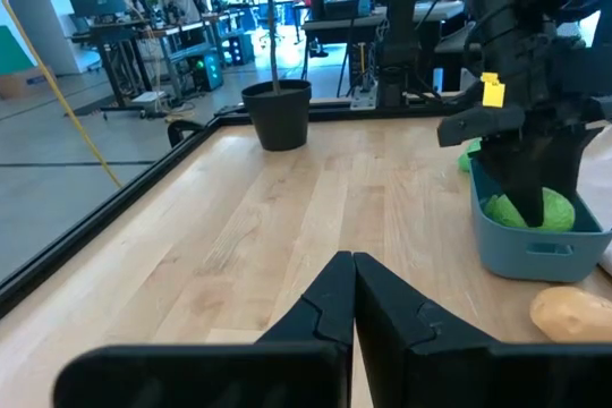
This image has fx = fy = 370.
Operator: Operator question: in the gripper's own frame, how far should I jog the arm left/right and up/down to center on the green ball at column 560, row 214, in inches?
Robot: Right by 7.4 in and down by 2.1 in
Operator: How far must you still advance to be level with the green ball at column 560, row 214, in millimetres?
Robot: 187 mm
